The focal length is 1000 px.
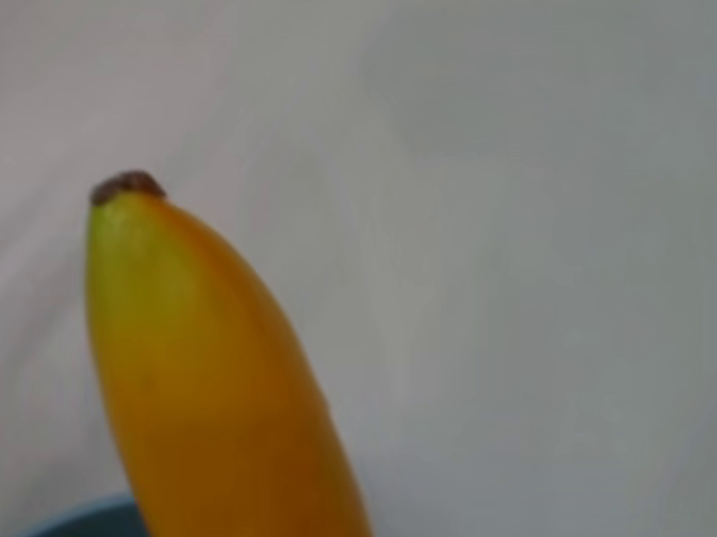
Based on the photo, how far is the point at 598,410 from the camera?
0.28m

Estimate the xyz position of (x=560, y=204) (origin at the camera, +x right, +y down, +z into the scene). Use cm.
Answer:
(6.2, -2.0, 31.1)

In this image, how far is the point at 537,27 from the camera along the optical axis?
1.144 feet

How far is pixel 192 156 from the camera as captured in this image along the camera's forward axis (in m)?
0.35

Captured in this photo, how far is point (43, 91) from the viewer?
37.2 centimetres

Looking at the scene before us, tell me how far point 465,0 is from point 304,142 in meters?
0.08

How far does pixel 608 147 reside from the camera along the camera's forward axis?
31.9cm

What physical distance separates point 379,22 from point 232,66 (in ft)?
0.18

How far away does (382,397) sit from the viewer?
0.29 m

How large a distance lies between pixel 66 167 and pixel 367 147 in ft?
0.35

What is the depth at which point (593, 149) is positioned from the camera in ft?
1.05

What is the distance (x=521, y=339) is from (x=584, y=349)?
0.02 m

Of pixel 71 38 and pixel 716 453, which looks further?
pixel 71 38

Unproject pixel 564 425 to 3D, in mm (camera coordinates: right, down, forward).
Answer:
(56, 43, 277)

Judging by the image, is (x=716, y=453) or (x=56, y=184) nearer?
(x=716, y=453)

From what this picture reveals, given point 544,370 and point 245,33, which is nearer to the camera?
point 544,370

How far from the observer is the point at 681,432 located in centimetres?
27.1

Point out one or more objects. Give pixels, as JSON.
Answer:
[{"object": "banana", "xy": [222, 440]}]
